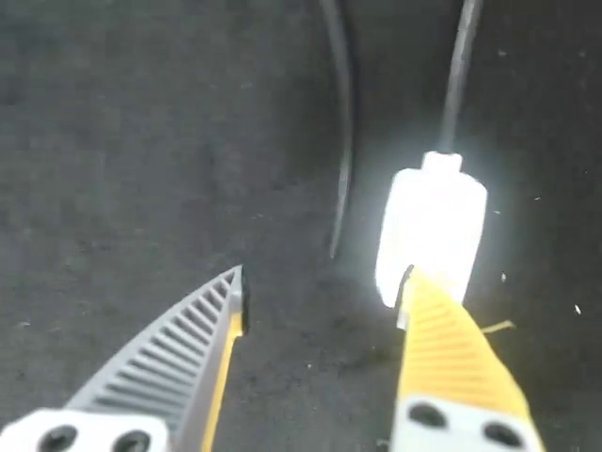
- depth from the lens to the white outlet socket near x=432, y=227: 0.13 m
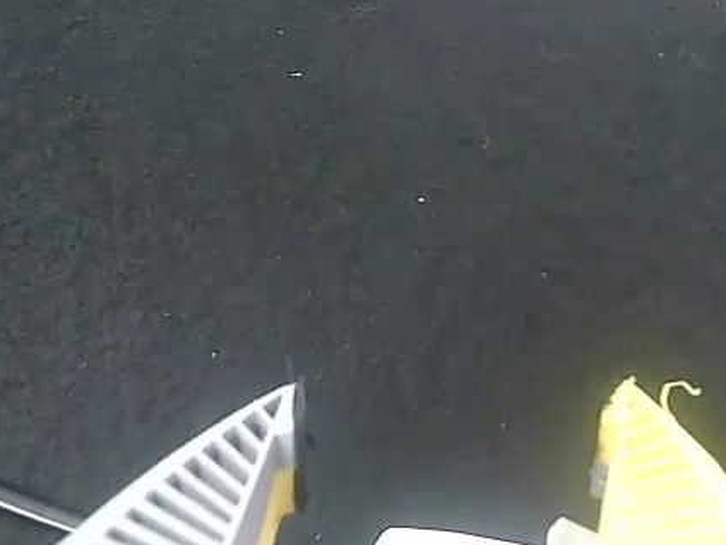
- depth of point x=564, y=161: 0.26 m
